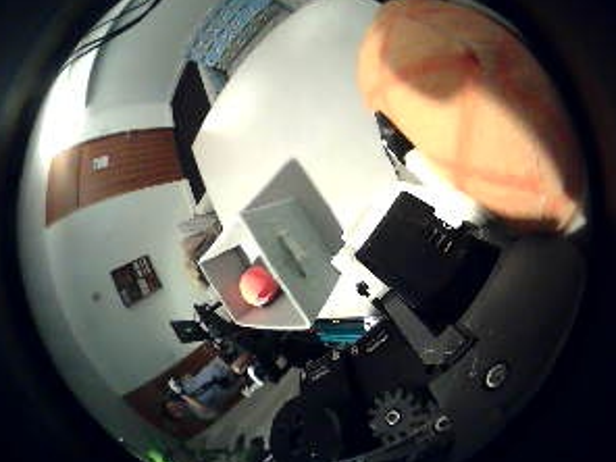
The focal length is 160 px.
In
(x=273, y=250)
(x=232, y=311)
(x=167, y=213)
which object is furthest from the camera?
(x=167, y=213)

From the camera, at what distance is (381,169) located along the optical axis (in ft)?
0.81

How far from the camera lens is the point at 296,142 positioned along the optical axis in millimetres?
306

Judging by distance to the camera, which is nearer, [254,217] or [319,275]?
[254,217]

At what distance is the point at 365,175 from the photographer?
0.27 meters

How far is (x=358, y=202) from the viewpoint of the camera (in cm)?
29.0

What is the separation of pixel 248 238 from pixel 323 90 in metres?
0.44

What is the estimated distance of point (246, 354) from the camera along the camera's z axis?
77.2 centimetres

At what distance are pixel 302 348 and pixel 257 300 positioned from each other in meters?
1.26

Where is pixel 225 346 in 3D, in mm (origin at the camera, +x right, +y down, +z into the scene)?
(-672, 977, 1032)

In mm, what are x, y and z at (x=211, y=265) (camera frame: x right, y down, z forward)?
(-305, 113, 443)

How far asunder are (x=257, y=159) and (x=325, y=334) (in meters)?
0.65

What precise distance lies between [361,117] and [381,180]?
0.12 metres

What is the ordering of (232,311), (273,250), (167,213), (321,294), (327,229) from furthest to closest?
(167,213) > (232,311) > (327,229) > (321,294) > (273,250)

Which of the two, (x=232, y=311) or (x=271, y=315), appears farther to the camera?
(x=232, y=311)

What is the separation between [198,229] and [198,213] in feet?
0.46

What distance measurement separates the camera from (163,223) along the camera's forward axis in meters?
1.85

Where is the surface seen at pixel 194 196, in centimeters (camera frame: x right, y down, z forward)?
(-197.8, -57.6, 230.8)

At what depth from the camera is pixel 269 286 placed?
16.69 inches

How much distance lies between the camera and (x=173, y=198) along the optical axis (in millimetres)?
2040

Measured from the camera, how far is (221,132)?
406mm

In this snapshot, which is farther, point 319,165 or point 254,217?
point 319,165

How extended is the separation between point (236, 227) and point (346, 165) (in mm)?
245
